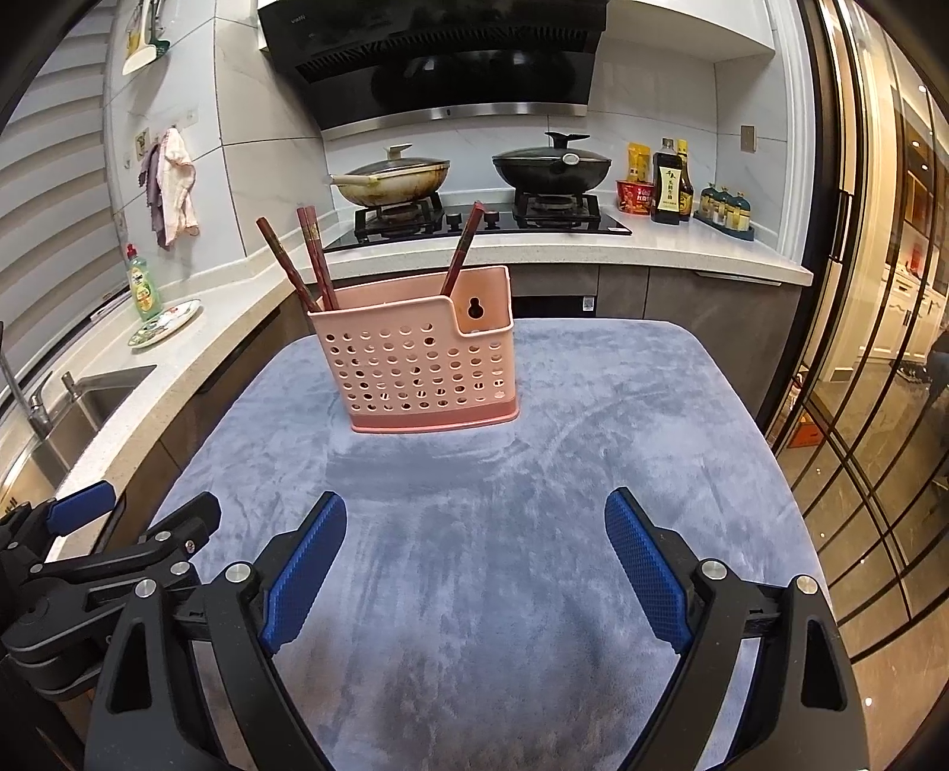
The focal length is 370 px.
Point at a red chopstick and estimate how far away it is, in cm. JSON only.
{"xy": [475, 215], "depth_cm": 25.7}
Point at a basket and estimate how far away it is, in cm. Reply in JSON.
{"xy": [416, 360], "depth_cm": 33.2}
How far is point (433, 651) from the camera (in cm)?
20.6
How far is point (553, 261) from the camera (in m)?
0.714
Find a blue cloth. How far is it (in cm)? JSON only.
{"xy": [475, 630], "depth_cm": 21.7}
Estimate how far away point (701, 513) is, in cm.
26.2
